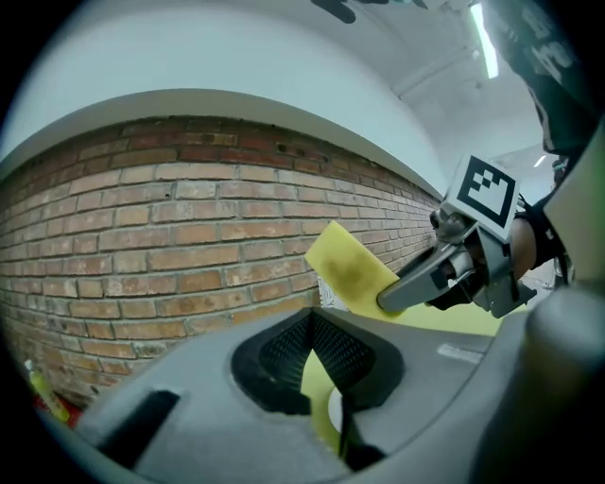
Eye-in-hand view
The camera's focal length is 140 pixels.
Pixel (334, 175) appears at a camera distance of 55.8 cm.
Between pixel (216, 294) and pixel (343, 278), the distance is 31.8 cm.
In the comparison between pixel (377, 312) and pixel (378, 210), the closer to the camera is pixel (377, 312).
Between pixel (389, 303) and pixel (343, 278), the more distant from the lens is pixel (343, 278).
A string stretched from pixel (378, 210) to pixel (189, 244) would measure 79.7 cm.
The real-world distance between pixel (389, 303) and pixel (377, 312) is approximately 2.3 cm.
